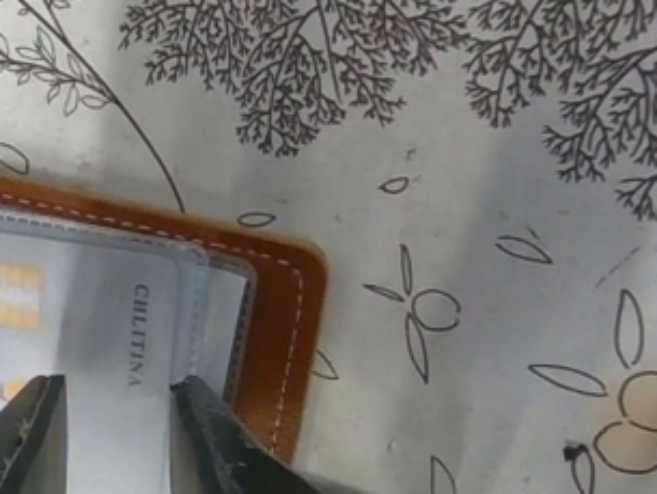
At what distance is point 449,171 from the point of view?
136mm

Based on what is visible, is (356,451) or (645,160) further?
(356,451)

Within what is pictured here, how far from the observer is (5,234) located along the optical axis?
15.1 centimetres

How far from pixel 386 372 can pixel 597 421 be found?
0.030 m

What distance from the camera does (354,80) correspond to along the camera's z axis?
0.135 m

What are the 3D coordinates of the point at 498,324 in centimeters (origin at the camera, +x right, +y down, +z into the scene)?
(2.3, 1.1, 14.1)

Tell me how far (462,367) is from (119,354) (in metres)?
0.054

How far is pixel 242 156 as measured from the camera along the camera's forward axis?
142 mm

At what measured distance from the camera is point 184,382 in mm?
137

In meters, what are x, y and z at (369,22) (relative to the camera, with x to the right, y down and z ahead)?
(0.005, -0.031, 0.133)

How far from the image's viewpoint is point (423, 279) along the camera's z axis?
14.2 centimetres

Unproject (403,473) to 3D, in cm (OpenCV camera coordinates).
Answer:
(1.1, 3.6, 15.2)

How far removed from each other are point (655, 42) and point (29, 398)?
93mm

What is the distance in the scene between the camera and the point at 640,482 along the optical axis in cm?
14.4

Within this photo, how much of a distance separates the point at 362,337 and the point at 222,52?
0.048 meters

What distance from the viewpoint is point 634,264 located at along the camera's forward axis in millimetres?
135

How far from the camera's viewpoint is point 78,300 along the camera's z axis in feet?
0.493

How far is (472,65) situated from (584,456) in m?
0.059

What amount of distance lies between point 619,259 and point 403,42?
0.134 ft
